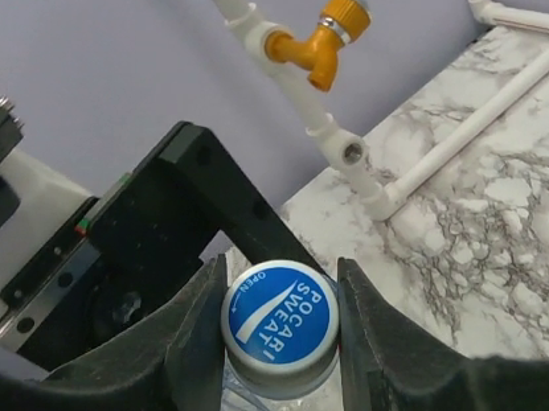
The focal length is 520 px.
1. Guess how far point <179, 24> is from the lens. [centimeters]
Point <179, 24> sits about 66.8 cm away.
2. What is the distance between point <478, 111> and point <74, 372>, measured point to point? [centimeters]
Roughly 67.5 cm.
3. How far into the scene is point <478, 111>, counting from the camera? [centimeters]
Close to 66.4 cm.
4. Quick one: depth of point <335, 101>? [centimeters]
Somewhere near 80.6 cm.
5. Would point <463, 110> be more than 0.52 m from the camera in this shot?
Yes
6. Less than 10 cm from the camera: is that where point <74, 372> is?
Yes
